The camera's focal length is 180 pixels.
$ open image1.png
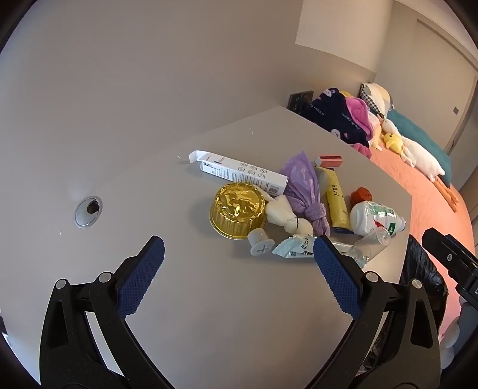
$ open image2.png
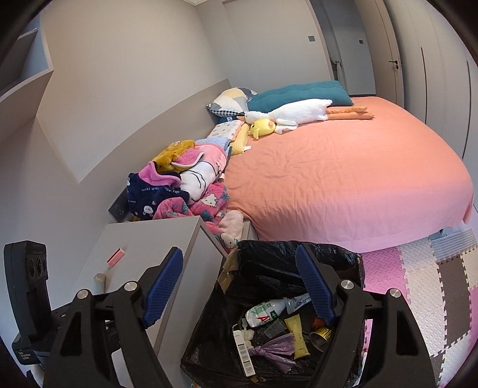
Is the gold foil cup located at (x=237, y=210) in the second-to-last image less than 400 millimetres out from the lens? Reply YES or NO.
YES
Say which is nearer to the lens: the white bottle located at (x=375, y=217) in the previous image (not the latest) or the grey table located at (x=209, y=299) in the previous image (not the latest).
The grey table is nearer.
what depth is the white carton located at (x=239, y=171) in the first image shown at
It's roughly 283 millimetres from the lens.
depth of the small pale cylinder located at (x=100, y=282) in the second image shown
About 344 millimetres.
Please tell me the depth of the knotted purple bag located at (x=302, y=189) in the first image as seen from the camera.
273 millimetres.
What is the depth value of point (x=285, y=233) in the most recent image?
Approximately 834 millimetres.
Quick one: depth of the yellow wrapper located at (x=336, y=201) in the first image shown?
The yellow wrapper located at (x=336, y=201) in the first image shown sits about 269 millimetres away.
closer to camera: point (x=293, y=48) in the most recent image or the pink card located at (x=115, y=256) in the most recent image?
The closer one is the pink card located at (x=115, y=256) in the most recent image.
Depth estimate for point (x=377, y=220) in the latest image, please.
Approximately 668 millimetres.
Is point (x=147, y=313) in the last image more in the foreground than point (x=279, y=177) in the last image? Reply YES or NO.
YES
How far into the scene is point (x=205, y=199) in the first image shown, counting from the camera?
That's 277 millimetres.
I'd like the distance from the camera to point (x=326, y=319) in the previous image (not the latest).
Roughly 173 millimetres from the viewpoint.
